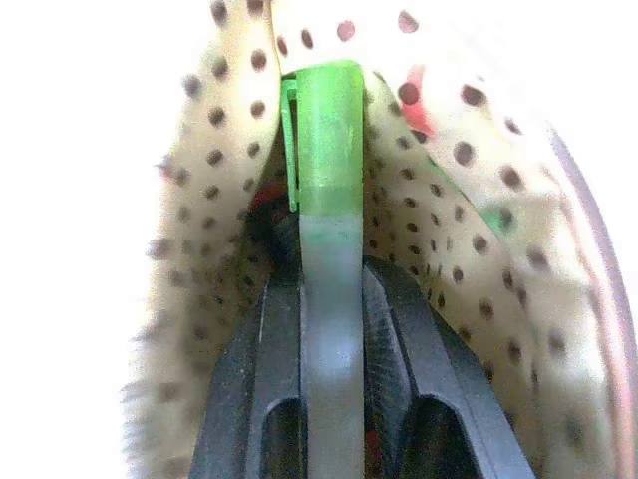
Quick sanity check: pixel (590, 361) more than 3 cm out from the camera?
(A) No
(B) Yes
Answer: (B)
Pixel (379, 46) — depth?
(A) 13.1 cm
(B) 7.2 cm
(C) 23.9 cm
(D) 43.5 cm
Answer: (B)
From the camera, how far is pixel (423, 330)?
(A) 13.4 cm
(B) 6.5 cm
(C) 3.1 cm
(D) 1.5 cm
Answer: (B)
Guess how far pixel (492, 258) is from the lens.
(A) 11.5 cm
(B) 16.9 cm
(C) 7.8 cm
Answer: (C)
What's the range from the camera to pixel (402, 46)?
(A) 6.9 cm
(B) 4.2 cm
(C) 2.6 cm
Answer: (A)
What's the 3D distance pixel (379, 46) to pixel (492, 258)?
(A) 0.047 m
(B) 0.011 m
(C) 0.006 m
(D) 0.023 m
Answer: (A)
